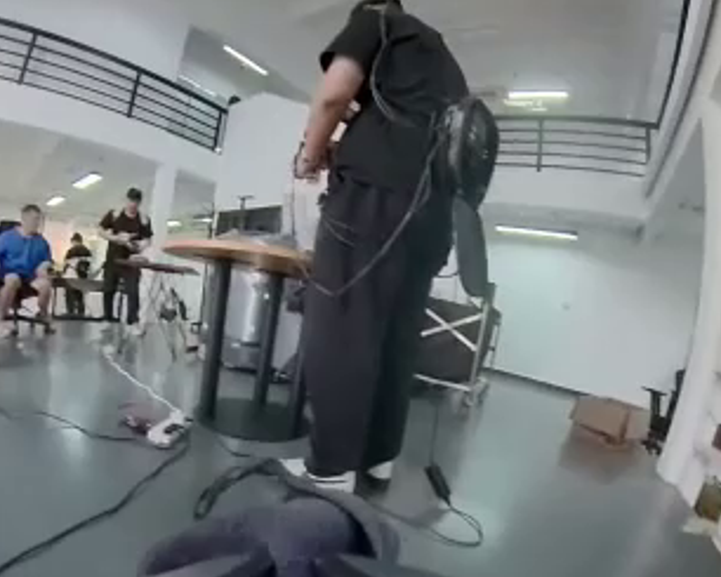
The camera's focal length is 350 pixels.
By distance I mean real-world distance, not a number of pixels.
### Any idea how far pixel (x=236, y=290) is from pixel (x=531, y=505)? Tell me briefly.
Pixel (x=236, y=290) and pixel (x=531, y=505) are 229.7 centimetres apart.

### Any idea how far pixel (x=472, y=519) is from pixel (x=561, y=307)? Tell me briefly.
Pixel (x=472, y=519) and pixel (x=561, y=307) are 474.0 centimetres apart.

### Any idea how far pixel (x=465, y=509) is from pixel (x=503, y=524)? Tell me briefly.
Pixel (x=465, y=509) and pixel (x=503, y=524) are 13.5 centimetres apart.

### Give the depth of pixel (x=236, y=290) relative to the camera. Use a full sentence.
Seen from the camera, pixel (x=236, y=290) lies at a depth of 259.6 centimetres.

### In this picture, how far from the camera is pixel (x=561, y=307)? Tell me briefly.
Pixel (x=561, y=307) is at a depth of 498.9 centimetres.

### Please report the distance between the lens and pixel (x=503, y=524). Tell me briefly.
The image puts pixel (x=503, y=524) at a depth of 99.6 centimetres.

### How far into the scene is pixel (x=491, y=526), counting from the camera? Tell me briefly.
In camera coordinates, pixel (x=491, y=526) has a depth of 96.9 centimetres.

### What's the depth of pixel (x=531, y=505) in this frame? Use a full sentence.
From the look of it, pixel (x=531, y=505) is 116.3 centimetres from the camera.

